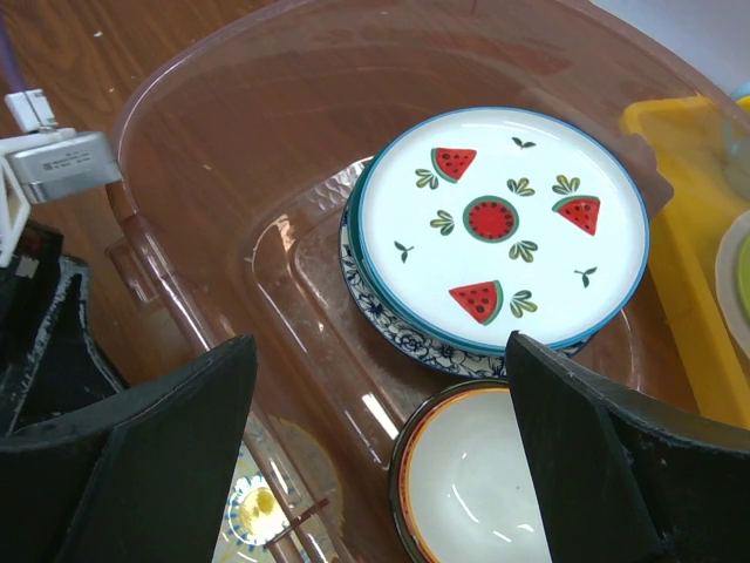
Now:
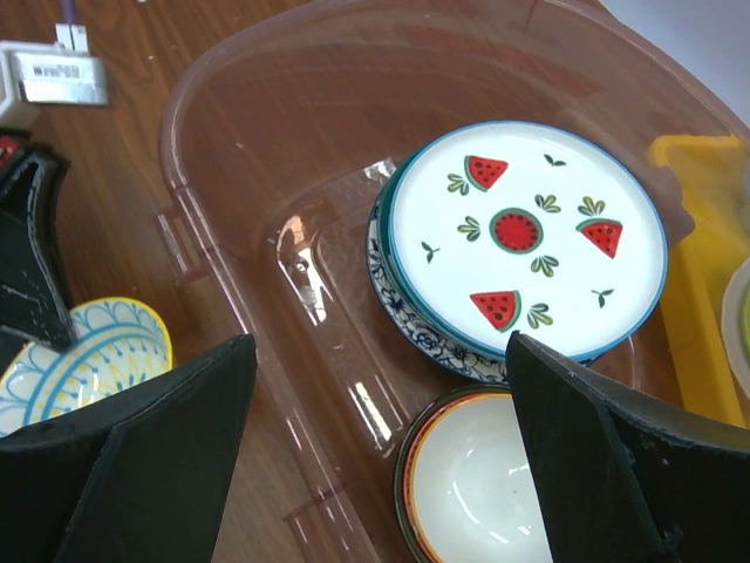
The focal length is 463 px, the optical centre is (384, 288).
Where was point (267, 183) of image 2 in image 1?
[239, 201]
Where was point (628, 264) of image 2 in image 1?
[609, 239]
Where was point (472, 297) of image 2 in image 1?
[452, 292]
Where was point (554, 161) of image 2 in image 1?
[523, 143]
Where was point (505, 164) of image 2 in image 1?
[473, 152]
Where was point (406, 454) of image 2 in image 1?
[399, 461]
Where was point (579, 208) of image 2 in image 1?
[553, 187]
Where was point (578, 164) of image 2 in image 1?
[548, 143]
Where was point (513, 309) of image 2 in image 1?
[495, 299]
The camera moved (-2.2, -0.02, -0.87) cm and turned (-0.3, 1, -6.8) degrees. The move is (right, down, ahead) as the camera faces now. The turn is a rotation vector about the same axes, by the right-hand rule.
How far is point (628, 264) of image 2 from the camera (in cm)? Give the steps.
In image 1: (609, 239)
Lens distortion: small
With the camera's turn undone = (609, 239) rotated by (0.3, -1, 6.8) degrees = (604, 263)
Disparity in x = 604 − 628 = -24 px
Pixels from centre = 604 − 384 = 220 px
Depth = (focal length × move right − pixels from centre × move ahead) / disparity = (463 × (-2.2) − 220 × (-0.87)) / (-24) = (-1018.6 − (-191.4)) / (-24) = -827.2 / (-24) = 34.5 cm
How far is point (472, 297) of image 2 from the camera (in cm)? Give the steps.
In image 1: (452, 292)
Lens distortion: small
With the camera's turn undone = (452, 292) rotated by (0.3, -1, 6.8) degrees = (443, 297)
Disparity in x = 443 − 472 = -29 px
Pixels from centre = 443 − 384 = 59 px
Depth = (focal length × move right − pixels from centre × move ahead) / disparity = (463 × (-2.2) − 59 × (-0.87)) / (-29) = (-1018.6 − (-51.33)) / (-29) = -967.27 / (-29) = 33.4 cm
